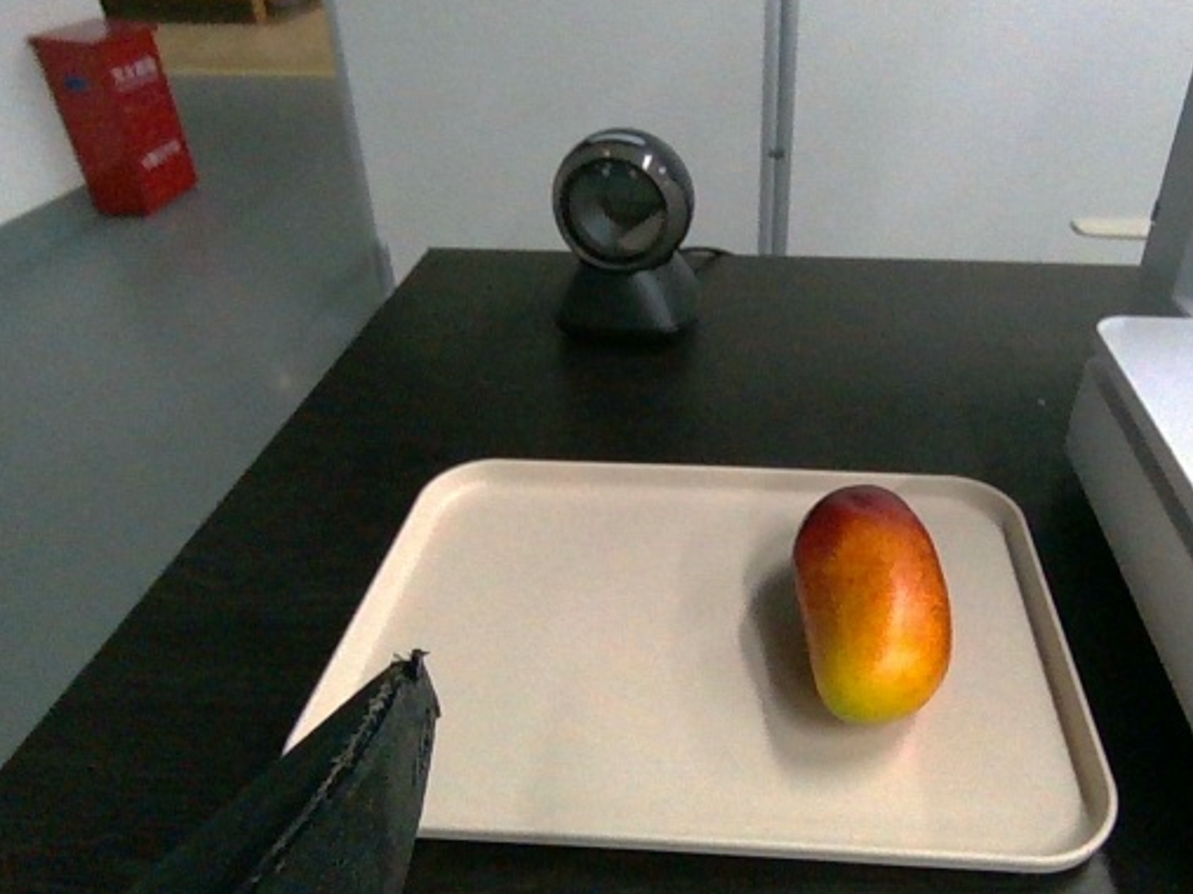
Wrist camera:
If a gripper carried one of them right in front of its camera, which would leave less of the scene visible, the mango at (869, 575) or the beige tray at (601, 612)? Format: JSON -> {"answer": "the beige tray"}
Which one is the better candidate to cover up the other by being placed over it, the mango at (869, 575) or the beige tray at (601, 612)? Format: JSON -> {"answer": "the beige tray"}
